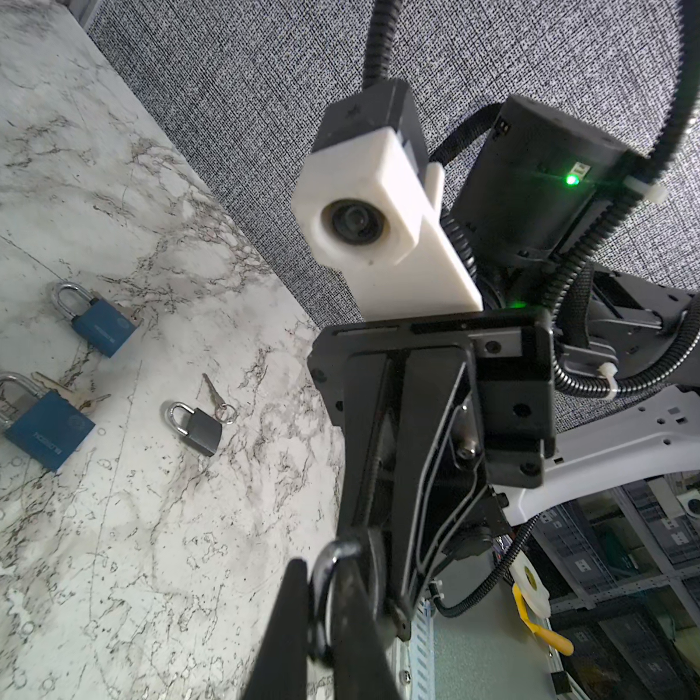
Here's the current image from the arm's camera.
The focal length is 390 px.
1. Which way, right or left, should a helper shove the shut black padlock, as seen by the camera, so the gap between it and the gripper grows?
Left
2. From the camera's view, is it false that the shut black padlock is to the left of the gripper?
No
